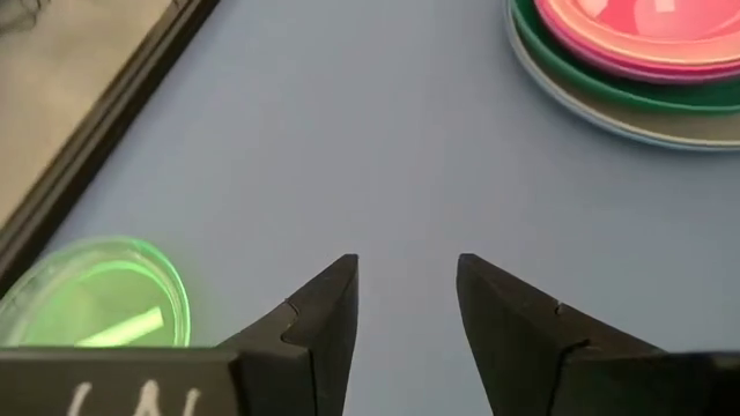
Fingertips: closer than 20 inches to the translucent pink plate @ (668, 34)? -> yes
Is the gripper going to be short of the green plate @ (712, 98) even after moving 10 inches in the direction it points? -> no
For alignment with the green plate @ (712, 98), is a left correction of the hand required? -> no
In the image, to point at the green plate @ (712, 98), up or down for the end effector? -> up
